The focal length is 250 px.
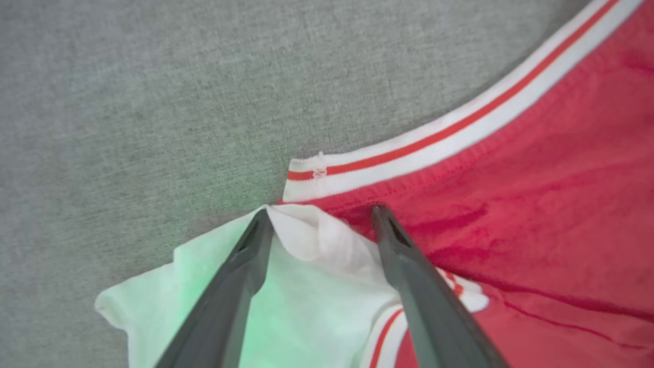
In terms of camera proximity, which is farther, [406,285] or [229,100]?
[229,100]

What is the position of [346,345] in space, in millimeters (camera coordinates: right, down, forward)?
(10, 80, 119)

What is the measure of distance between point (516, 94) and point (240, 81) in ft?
0.398

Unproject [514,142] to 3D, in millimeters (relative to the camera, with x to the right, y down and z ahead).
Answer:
(86, -17, 112)

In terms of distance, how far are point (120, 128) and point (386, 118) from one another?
0.124m

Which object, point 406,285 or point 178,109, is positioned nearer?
point 406,285

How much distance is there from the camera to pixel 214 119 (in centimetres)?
11.4

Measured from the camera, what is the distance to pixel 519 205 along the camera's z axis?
11.7 cm

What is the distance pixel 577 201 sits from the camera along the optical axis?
0.118 metres

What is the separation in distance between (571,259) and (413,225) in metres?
0.087

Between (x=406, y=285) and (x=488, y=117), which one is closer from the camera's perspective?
(x=406, y=285)

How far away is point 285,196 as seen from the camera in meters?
0.113

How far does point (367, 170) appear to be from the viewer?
0.111 metres

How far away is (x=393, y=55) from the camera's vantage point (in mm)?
107

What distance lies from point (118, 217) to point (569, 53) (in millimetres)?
222

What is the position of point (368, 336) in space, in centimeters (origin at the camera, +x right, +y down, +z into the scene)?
(2.0, 7.5, 11.8)

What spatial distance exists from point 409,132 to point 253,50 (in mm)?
78

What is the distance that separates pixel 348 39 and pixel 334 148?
4.8 cm

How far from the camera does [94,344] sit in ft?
0.423

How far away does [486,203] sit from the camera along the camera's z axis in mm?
114

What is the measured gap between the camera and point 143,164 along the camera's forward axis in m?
0.118
